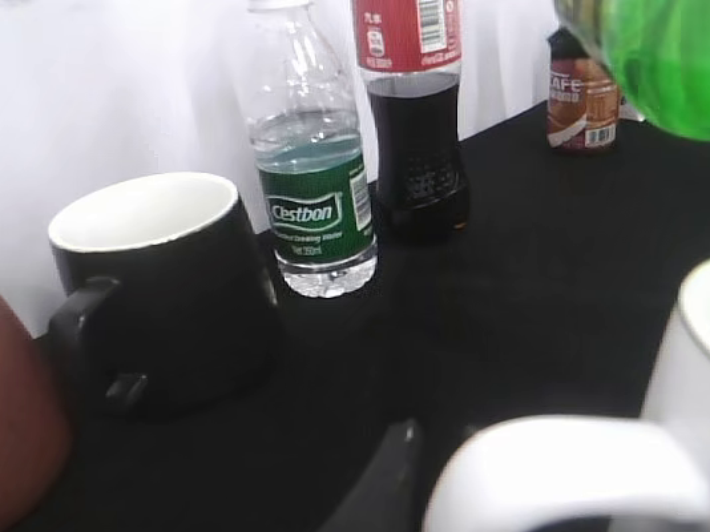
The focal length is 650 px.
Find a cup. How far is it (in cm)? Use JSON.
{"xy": [166, 322], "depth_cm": 26.1}
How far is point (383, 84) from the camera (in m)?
0.356
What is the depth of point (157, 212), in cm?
30.4
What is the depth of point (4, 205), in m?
0.325
